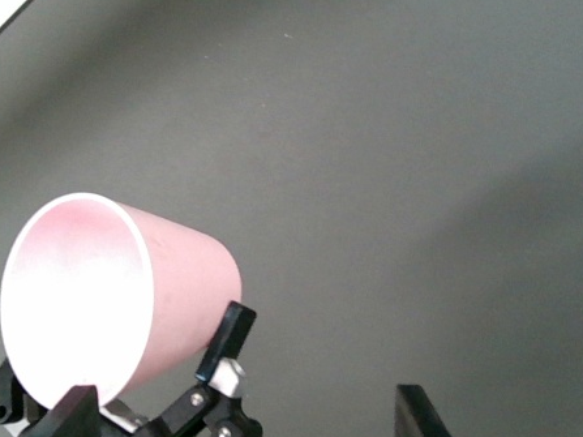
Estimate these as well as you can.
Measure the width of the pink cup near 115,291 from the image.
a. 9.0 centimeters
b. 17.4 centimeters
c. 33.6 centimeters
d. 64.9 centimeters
a. 9.0 centimeters
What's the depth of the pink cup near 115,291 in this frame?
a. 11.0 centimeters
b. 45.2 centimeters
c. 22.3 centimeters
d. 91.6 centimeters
c. 22.3 centimeters
